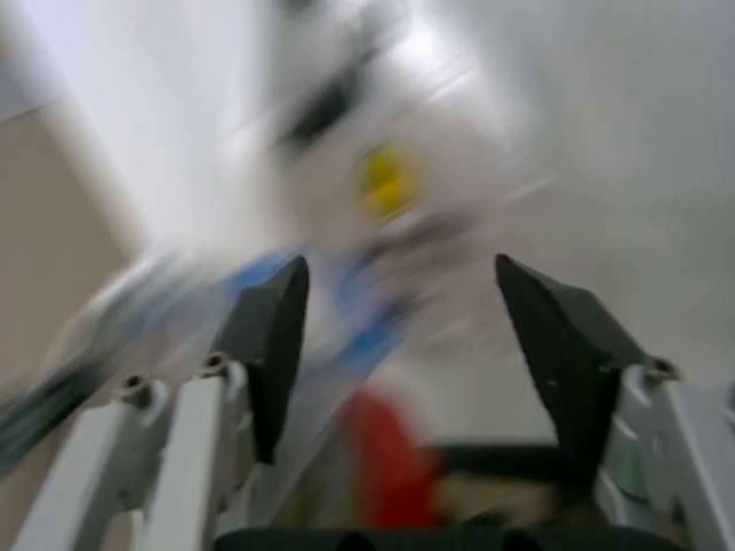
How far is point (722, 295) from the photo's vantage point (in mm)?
275

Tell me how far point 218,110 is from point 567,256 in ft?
1.198

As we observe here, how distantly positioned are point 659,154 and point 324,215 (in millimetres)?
295

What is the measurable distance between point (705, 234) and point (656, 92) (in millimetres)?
88

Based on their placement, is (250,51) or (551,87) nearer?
(551,87)

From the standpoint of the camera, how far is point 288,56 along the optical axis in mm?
368

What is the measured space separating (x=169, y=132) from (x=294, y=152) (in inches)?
9.66

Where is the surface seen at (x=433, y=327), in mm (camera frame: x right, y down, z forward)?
(68, 36, 356)

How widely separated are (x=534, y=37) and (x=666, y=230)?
0.148 m

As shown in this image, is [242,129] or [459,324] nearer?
[459,324]

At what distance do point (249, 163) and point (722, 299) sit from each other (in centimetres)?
43.5

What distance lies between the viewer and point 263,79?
404mm

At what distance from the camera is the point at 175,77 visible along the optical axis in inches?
18.99

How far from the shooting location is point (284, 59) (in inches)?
14.75

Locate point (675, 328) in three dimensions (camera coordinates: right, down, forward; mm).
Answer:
(257, 32, 300)

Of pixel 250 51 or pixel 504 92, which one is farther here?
pixel 250 51

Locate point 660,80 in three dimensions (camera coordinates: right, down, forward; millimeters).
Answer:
(200, -98, 246)

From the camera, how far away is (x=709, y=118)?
24.1cm

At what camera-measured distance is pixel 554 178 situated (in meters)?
0.303

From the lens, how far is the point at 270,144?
421mm

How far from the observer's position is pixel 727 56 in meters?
0.226
